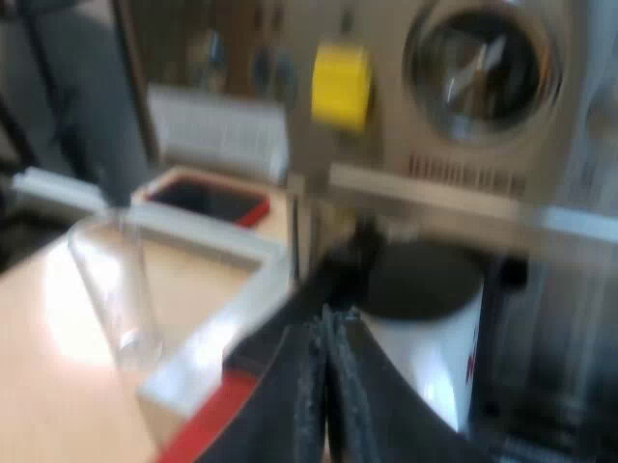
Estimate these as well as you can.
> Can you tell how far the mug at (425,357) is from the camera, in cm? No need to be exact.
28 cm
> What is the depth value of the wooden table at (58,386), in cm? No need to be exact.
47 cm
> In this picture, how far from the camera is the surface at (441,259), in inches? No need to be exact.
12 in
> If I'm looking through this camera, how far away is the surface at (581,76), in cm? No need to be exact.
17 cm
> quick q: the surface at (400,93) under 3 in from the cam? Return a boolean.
false
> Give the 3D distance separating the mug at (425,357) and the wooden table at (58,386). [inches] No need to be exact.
13 in
